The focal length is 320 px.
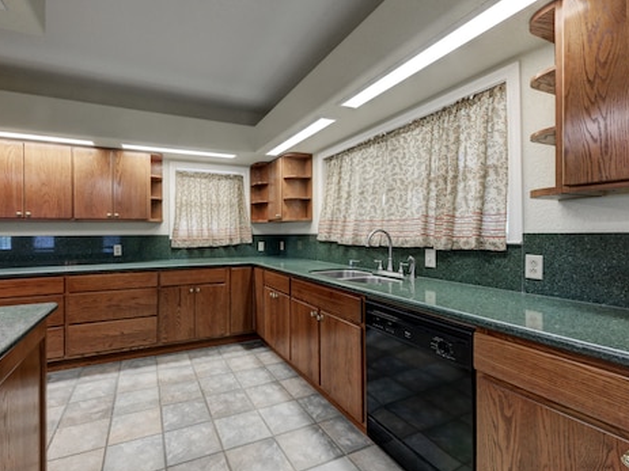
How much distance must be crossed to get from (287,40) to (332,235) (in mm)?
1850

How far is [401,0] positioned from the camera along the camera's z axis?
1.65 meters

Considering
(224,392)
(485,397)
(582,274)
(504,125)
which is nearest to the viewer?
(485,397)

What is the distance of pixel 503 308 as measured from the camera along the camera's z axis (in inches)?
59.3

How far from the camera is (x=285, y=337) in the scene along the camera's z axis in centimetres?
284

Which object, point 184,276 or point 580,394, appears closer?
point 580,394

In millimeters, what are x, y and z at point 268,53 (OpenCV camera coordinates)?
(-396, -1470, 2516)

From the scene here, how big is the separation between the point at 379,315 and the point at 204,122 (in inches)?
106

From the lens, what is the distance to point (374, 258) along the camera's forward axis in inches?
116

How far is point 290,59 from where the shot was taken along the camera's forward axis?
2613 millimetres

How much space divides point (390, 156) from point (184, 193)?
2.46 metres

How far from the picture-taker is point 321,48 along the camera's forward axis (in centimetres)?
247

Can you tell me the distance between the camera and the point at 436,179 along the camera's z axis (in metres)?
2.35

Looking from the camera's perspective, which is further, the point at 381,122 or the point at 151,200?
the point at 151,200

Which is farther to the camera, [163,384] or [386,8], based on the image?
[163,384]

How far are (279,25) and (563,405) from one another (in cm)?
250

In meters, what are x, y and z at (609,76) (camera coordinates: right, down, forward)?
(1.05, -0.58, 1.30)

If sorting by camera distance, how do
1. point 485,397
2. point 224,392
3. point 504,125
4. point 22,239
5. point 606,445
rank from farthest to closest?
point 22,239, point 224,392, point 504,125, point 485,397, point 606,445

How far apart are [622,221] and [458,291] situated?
0.74 metres

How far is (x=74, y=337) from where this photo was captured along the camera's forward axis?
2643 millimetres

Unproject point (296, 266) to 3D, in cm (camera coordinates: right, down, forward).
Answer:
(-21, 32, 322)

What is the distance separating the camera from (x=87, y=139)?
277 centimetres

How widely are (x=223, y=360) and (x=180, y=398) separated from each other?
0.75 m
